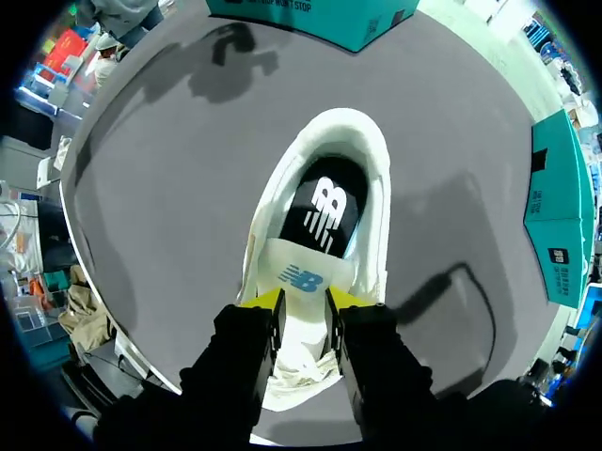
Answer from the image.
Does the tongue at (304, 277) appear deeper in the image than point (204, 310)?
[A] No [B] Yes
A
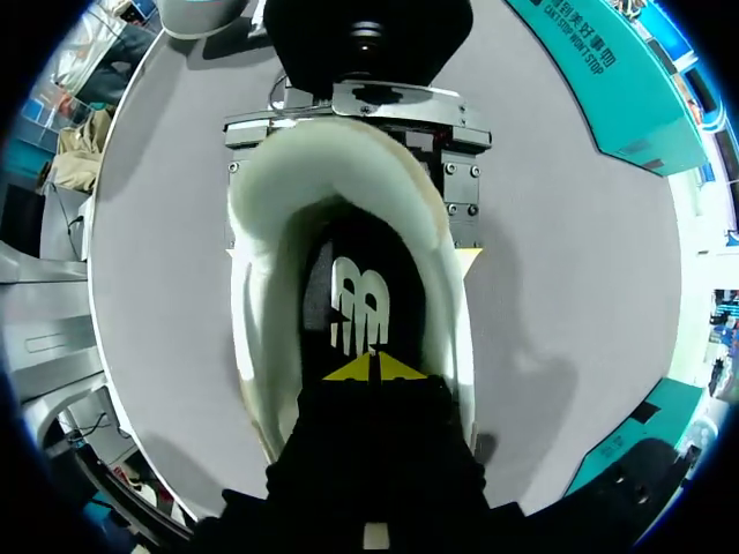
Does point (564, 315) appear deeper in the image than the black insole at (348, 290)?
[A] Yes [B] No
A
